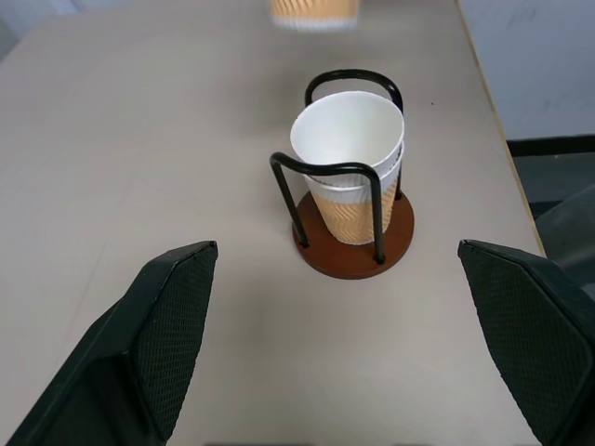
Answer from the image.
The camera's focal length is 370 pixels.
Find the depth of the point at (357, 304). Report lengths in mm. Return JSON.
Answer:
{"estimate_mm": 283}
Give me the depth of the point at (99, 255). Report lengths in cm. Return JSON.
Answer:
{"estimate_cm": 35.9}
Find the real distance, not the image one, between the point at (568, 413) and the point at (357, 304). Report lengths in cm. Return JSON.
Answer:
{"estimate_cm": 22.3}
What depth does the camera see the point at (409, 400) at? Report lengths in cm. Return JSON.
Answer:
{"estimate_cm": 24.2}
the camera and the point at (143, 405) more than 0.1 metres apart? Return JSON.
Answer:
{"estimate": false}
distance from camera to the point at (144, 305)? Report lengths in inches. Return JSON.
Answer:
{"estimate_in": 2.6}
